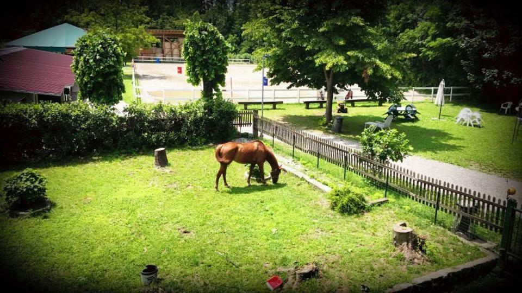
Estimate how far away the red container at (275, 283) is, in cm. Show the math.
Opposite edges: (268, 287), (280, 277)
Actual size ≈ 26.9 cm
Size in pixels = √((280 - 268)² + (287 - 277)²) = 16 px
Focal length ≈ 350 px
Distance = focal length · actual size / size in pixels = 350 · 26.9 / 16 = 588.4 cm
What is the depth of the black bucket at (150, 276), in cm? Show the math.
Opposite edges: (148, 264), (148, 285)
Actual size ≈ 35.9 cm
Size in pixels = 285 - 264 = 21 px
Distance = focal length · actual size / size in pixels = 350 · 35.9 / 21 = 598.3 cm
